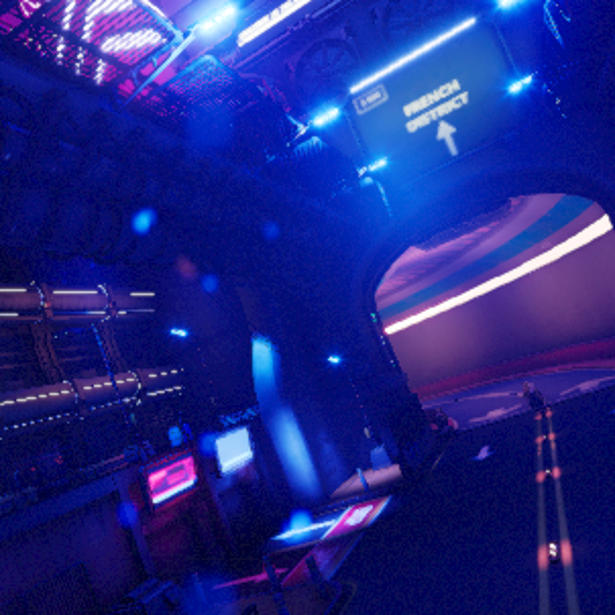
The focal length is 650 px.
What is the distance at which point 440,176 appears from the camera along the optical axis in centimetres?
3407

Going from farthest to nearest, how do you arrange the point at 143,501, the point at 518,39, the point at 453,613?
the point at 518,39, the point at 143,501, the point at 453,613

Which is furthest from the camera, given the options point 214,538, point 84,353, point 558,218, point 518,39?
point 558,218

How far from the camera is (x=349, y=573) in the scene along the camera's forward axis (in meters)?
18.1

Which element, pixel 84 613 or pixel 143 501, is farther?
pixel 143 501

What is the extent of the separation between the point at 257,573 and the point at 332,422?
1418 cm

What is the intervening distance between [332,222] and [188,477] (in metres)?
15.3

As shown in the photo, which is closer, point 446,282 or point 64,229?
point 64,229

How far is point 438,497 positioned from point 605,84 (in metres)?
18.2

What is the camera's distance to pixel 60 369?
1093 inches

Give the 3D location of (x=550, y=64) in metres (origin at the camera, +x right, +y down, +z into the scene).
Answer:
(7.31, -7.45, 22.26)

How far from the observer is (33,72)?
38.4 feet

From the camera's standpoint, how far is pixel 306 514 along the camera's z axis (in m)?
28.4

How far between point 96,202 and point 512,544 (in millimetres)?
13171

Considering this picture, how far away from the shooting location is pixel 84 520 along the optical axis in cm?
1777

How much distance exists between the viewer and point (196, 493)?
23569 millimetres

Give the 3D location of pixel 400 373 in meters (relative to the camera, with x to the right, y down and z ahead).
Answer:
(5.15, 4.03, 39.33)

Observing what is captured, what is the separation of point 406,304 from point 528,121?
125 feet

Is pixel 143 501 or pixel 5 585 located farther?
pixel 143 501

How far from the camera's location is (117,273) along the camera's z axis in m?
36.4

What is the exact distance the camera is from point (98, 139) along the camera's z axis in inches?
548

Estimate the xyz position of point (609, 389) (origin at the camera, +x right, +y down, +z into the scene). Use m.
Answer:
(14.53, 4.24, 34.54)

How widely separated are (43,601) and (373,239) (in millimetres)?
24867
